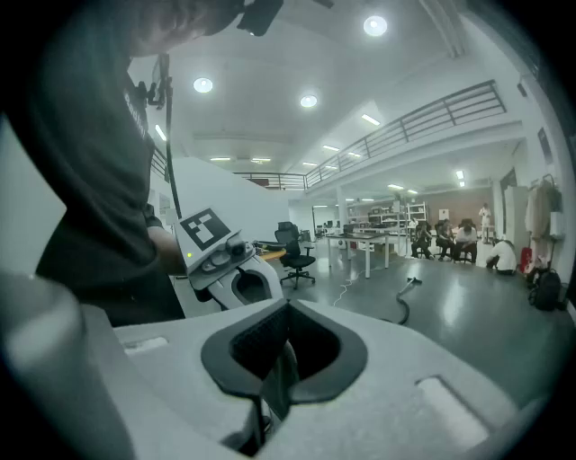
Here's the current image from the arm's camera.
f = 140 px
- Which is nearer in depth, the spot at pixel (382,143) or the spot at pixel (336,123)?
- the spot at pixel (382,143)
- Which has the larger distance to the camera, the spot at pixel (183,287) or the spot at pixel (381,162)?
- the spot at pixel (381,162)
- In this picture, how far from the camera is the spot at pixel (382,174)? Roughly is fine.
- 3.4 meters
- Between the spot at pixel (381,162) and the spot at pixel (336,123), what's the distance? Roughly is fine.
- 3.3 meters
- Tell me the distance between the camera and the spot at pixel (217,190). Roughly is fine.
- 3.5 meters
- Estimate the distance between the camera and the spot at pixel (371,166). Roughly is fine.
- 3.4 meters
